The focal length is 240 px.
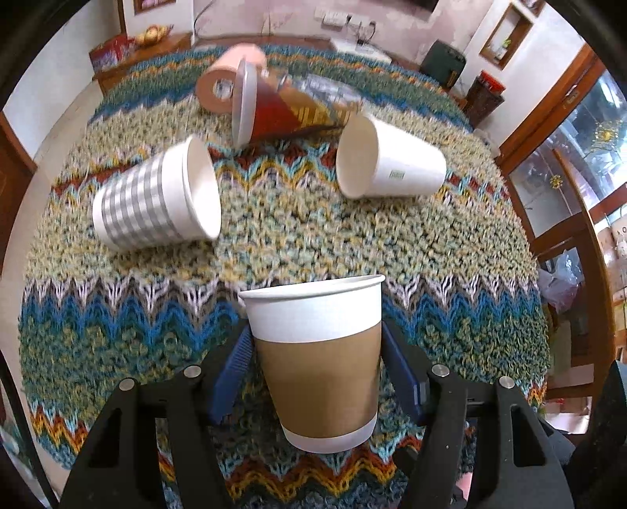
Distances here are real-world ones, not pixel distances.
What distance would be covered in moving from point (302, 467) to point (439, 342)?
148 millimetres

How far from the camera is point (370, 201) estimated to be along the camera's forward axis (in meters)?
0.210

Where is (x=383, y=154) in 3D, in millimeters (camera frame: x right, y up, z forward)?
(47, 75, 150)

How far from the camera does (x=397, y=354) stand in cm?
8.5

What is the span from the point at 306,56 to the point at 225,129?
0.847 feet

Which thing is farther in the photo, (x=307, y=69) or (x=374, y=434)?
(x=307, y=69)

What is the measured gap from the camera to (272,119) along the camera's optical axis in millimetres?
166

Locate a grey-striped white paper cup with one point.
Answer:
(157, 200)

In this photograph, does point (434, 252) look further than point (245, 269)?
Yes

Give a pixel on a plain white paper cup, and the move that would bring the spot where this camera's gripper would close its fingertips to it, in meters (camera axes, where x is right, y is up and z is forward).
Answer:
[392, 159], offset (0.056, 0.109, 0.025)

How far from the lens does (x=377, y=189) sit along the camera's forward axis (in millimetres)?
175

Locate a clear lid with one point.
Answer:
(245,104)

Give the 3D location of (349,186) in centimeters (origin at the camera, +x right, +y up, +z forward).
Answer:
(2.9, 6.3, 19.4)

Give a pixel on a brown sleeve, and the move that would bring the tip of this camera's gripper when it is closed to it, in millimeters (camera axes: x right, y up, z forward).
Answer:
(318, 360), offset (1, -2, -47)

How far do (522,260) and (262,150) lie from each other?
0.336 m

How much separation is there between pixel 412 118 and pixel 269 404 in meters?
0.376

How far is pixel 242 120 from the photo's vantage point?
155mm

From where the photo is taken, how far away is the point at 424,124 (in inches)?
11.08

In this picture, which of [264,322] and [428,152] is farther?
[428,152]

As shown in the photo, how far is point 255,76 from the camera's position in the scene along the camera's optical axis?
0.139 meters

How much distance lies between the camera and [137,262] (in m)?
0.153
